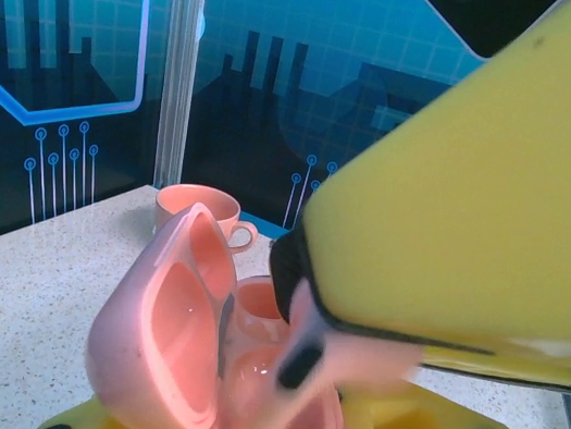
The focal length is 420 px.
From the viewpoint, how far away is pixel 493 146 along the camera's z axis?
38 millimetres

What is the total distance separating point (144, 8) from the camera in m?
0.645

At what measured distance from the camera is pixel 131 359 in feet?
0.157

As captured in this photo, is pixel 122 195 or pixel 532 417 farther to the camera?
pixel 122 195

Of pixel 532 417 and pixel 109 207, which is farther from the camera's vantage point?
pixel 109 207

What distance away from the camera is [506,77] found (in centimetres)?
3.9

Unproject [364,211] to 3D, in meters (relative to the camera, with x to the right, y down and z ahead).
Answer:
(0.008, 0.000, 0.044)

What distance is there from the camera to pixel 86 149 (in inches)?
25.08

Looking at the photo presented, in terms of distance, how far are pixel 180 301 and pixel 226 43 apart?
0.714m

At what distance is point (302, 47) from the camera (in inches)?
26.20

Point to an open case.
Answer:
(162, 338)

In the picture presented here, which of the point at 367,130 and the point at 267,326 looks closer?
the point at 267,326

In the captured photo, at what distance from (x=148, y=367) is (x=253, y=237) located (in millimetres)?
532

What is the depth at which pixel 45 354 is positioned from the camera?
387 millimetres

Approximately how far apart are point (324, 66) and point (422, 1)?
158mm

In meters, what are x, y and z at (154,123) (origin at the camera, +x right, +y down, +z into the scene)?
(-0.236, -0.164, 0.760)

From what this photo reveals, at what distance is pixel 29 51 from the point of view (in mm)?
506

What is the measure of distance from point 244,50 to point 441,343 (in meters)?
0.723
